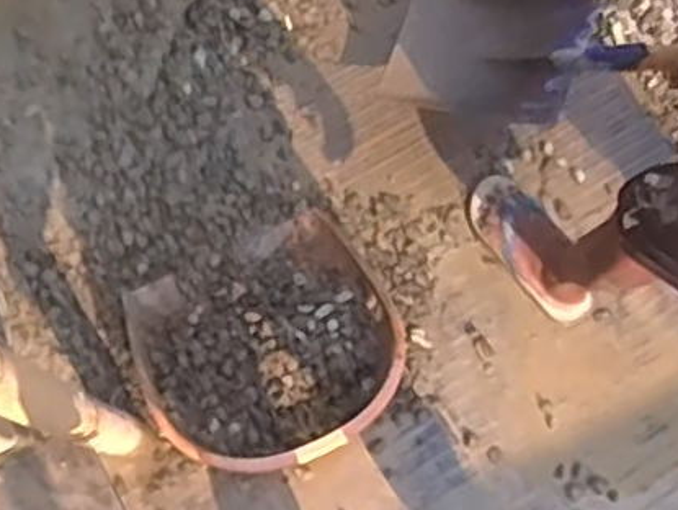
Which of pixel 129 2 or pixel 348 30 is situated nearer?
pixel 129 2

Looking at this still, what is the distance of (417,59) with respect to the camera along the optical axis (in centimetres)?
163.6

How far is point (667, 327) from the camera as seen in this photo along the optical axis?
1571 mm

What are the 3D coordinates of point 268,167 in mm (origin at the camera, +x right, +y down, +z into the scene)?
(-118, -147, 1602)

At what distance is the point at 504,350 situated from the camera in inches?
61.46

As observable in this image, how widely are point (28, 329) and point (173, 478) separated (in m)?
0.33

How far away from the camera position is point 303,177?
1.61 m

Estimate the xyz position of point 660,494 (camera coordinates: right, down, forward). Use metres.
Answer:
(0.505, 0.376, 1.498)

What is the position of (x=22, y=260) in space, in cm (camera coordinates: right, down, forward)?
(-49.1, 0.9, 146.4)

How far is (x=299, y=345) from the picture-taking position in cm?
144.2

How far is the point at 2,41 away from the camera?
1510 mm

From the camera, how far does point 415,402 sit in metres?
1.52

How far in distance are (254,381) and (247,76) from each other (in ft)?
1.81

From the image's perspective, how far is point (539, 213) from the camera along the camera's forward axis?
1.55 meters

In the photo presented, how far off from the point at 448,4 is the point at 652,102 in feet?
1.37

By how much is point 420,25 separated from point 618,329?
0.60m

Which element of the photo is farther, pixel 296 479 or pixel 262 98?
pixel 262 98

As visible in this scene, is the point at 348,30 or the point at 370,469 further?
the point at 348,30

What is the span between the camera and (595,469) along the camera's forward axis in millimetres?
1512

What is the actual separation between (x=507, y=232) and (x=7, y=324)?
0.81 metres

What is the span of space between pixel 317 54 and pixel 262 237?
357 millimetres
